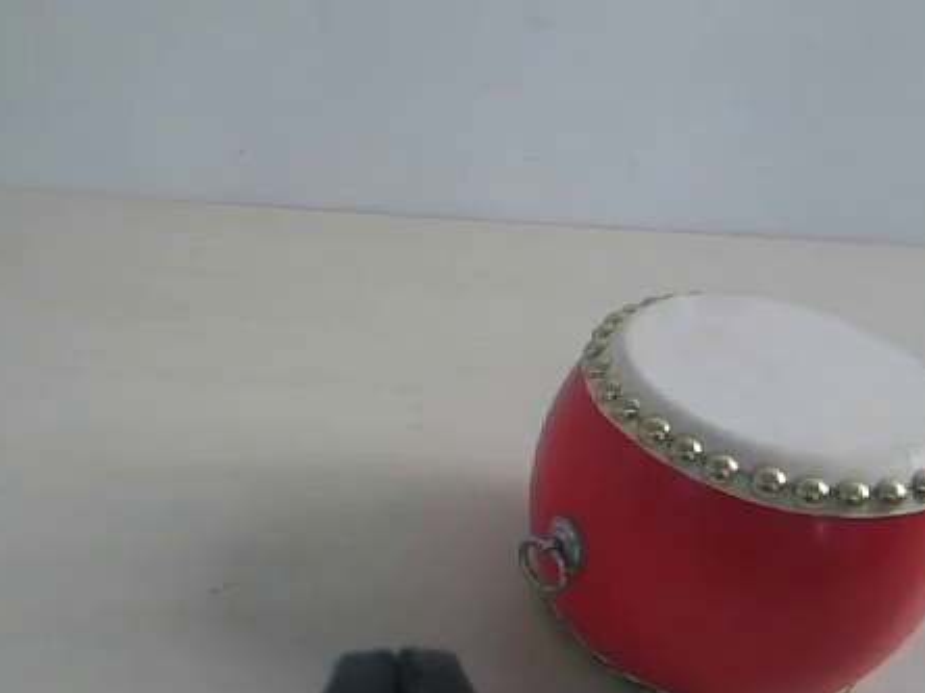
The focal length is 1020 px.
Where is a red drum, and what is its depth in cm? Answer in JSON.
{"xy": [748, 494], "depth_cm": 28.7}
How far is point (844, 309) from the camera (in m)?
0.619
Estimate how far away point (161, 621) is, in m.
0.358
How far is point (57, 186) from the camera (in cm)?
65.0
